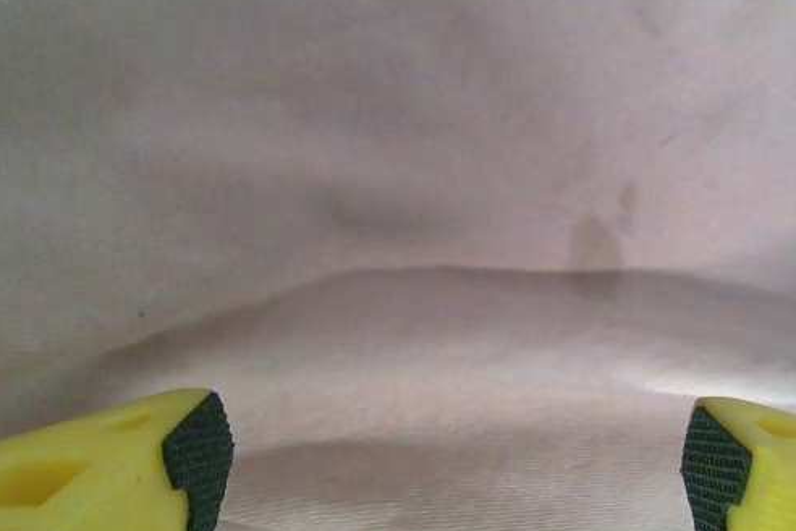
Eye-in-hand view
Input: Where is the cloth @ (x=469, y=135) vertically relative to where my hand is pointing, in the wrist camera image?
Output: Up: 0.026 m
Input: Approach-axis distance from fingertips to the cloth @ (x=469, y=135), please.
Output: 0.051 m
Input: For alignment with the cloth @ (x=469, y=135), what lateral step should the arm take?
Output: Right: 0.003 m
